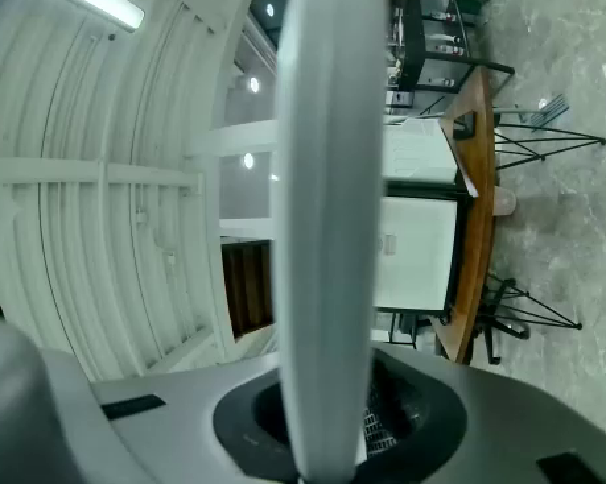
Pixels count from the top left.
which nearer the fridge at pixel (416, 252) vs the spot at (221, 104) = The fridge at pixel (416, 252)
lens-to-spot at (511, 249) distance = 0.9 metres
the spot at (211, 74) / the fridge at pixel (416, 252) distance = 2.6 metres
